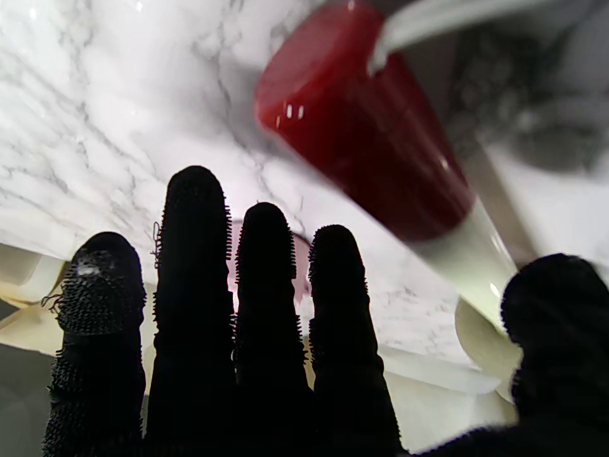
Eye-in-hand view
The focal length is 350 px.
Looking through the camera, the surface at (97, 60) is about 10.8 cm away.
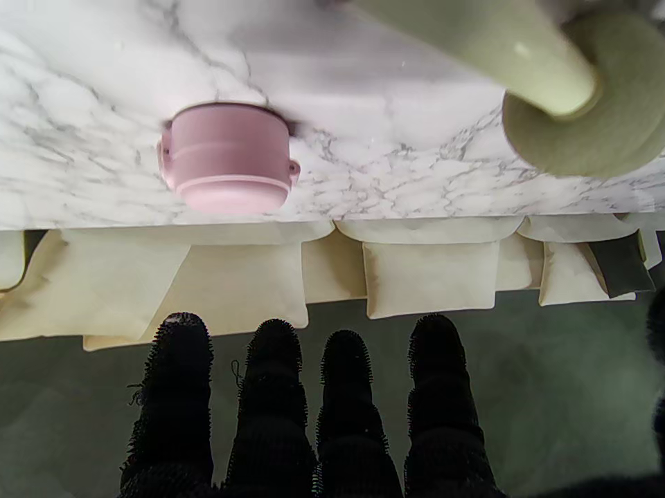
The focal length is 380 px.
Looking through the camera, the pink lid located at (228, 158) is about 19.0 cm away.
